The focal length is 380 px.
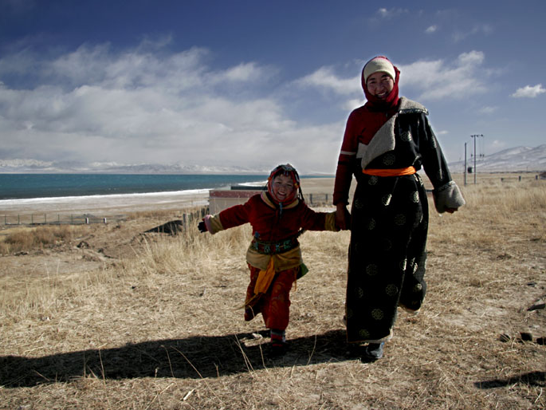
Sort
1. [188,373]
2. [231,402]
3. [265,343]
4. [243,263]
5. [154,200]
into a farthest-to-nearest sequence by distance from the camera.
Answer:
[154,200], [243,263], [265,343], [188,373], [231,402]

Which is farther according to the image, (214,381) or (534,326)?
(534,326)

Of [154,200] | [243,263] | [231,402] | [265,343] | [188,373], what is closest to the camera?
[231,402]

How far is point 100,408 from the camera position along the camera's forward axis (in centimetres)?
201

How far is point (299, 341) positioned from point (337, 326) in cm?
42

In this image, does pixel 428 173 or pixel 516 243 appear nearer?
pixel 428 173

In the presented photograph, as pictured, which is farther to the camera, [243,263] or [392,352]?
[243,263]

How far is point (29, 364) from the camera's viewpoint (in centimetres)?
256

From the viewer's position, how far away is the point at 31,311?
139 inches

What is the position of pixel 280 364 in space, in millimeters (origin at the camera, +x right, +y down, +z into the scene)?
(46, 1027, 2440)

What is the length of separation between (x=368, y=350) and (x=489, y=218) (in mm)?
6928

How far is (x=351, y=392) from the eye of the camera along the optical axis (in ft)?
6.80

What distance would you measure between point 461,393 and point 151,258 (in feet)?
14.1

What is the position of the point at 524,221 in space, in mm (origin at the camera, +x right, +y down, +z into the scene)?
(4958, 323, 7527)

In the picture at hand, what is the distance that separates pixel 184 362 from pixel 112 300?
1747mm

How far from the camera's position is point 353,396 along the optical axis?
203 centimetres

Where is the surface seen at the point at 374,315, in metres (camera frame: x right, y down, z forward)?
(0.66, 0.72, 2.47)

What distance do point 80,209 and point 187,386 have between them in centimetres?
3089

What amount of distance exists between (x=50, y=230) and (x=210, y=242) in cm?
1275

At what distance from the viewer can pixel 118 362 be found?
101 inches

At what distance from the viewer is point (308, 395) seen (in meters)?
2.07

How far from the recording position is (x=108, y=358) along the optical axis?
2.65 metres

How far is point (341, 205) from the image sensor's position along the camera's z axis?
265 cm
